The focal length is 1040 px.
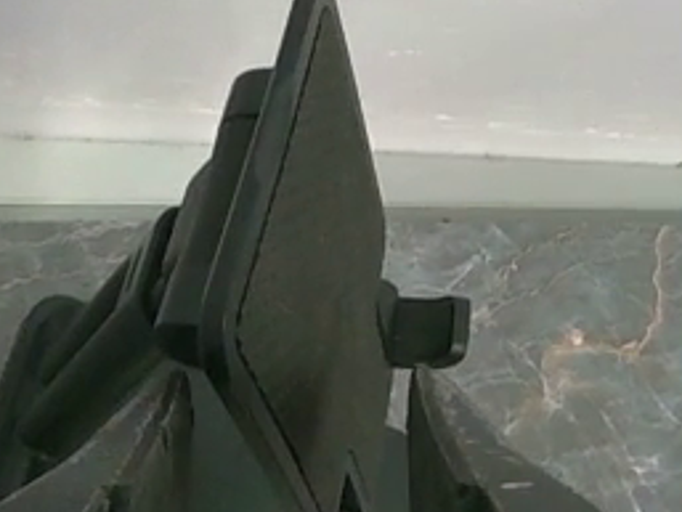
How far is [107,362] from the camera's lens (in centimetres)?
18.5

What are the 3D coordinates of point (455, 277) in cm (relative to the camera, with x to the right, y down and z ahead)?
(3.6, 0.7, 33.6)

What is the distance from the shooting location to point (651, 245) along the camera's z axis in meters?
0.393

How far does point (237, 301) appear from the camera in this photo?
0.123 meters

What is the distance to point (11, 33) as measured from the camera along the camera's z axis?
255 millimetres

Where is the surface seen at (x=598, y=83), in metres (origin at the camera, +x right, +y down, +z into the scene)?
(0.088, -0.059, 0.362)

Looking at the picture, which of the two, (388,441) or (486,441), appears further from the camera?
(388,441)

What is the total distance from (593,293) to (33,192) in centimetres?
19.4

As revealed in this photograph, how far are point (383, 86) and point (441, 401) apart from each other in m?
0.205

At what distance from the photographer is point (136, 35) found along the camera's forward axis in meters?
0.270

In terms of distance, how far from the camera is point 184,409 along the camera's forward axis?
13.6 centimetres

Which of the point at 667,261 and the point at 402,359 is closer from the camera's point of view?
the point at 402,359

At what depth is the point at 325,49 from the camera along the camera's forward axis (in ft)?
0.497

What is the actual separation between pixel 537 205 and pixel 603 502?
10.8 centimetres

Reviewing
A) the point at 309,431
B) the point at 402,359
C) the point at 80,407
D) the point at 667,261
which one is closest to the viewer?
the point at 309,431

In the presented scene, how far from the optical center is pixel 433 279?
0.331 m

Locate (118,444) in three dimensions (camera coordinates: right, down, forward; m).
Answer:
(-0.025, 0.021, 0.114)

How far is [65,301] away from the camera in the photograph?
0.260 metres

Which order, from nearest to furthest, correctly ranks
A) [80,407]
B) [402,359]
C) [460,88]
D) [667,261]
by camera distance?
[80,407]
[402,359]
[460,88]
[667,261]

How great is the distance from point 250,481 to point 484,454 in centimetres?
15.8

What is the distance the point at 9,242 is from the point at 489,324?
15.2 centimetres
